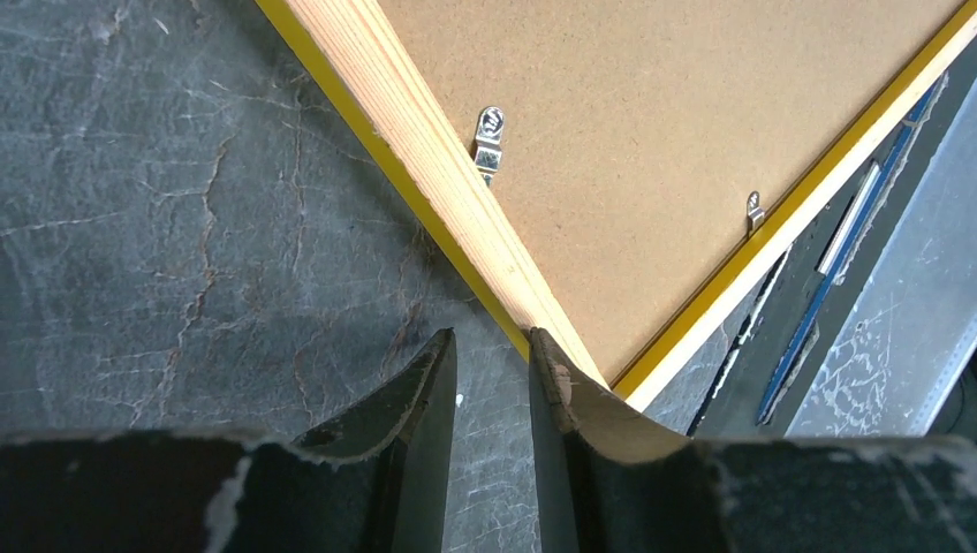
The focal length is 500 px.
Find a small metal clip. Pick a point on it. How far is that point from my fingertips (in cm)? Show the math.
Where the fingertips would meet: pixel (489, 340), depth ≈ 14.9 cm
Small metal clip: pixel (755, 212), depth ≈ 21.1 cm
Forward = object depth - fingertip depth = 21.1 - 14.9 = 6.2 cm
Right of the fingertips ≈ 11.2 cm
Down from the fingertips ≈ -4.6 cm
Distance = √(forward² + right² + down²) = √(6.2² + 11.2² + (-4.6)²) = 13.6 cm
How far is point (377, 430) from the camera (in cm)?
7.6
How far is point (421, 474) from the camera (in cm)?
7.6
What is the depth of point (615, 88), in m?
0.151
